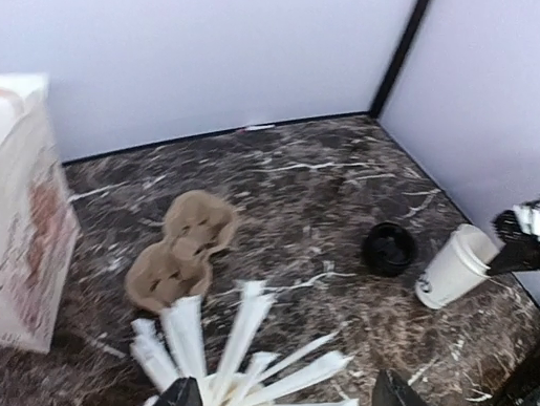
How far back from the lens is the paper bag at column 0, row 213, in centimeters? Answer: 26.7 centimeters
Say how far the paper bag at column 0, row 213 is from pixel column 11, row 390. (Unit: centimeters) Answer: 25.7 centimeters
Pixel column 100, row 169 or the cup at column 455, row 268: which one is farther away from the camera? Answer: pixel column 100, row 169
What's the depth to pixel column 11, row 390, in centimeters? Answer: 33.6 centimeters
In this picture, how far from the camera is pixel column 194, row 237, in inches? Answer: 22.0 inches
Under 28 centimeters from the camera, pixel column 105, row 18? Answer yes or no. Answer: no
